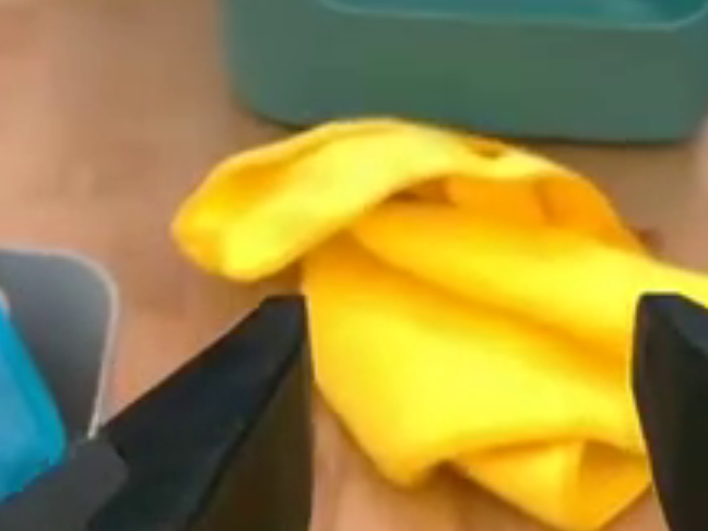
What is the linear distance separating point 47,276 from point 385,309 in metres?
0.122

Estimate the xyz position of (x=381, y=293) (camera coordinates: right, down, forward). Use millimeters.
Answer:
(10, 9, 387)

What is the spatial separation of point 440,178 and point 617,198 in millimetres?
135

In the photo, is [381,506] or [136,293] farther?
[136,293]

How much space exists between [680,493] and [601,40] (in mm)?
384

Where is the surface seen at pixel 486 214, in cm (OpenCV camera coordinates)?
(5.0, -2.0, 39.8)

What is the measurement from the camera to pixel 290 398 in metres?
0.093

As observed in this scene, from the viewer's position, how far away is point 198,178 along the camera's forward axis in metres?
0.480

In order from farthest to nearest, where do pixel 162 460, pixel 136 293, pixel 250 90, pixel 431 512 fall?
pixel 250 90, pixel 136 293, pixel 431 512, pixel 162 460

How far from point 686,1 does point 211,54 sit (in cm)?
26.2

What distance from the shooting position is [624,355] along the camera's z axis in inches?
14.62

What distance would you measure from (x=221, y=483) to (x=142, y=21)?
54.1cm

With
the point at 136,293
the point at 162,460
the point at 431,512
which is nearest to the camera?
the point at 162,460

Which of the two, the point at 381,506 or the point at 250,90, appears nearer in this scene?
the point at 381,506

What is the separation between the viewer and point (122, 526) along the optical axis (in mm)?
63

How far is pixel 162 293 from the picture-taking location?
16.64 inches

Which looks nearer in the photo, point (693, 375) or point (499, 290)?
point (693, 375)

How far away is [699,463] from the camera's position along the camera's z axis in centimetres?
9.0

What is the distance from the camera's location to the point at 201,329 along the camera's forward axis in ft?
1.345

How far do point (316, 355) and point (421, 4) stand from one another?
0.287 meters

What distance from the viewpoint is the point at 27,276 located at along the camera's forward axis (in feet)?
1.027

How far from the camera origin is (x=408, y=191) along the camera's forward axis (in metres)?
0.394

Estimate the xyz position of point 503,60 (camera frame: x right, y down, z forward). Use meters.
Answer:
(0.066, -0.090, 0.461)
